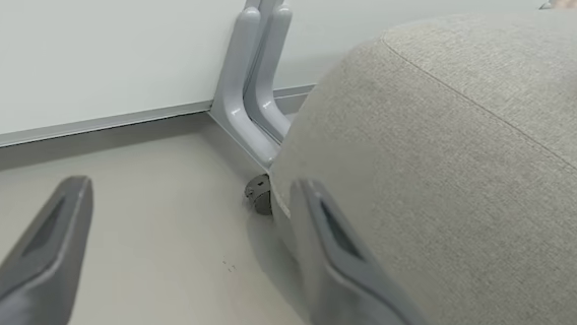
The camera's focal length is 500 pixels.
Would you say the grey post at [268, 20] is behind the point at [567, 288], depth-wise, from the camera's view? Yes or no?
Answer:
yes
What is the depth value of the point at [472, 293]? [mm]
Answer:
451
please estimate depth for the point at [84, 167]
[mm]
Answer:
674
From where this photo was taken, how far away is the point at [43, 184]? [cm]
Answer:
62.2
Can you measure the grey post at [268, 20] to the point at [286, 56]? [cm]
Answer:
11.0
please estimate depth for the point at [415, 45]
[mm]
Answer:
517
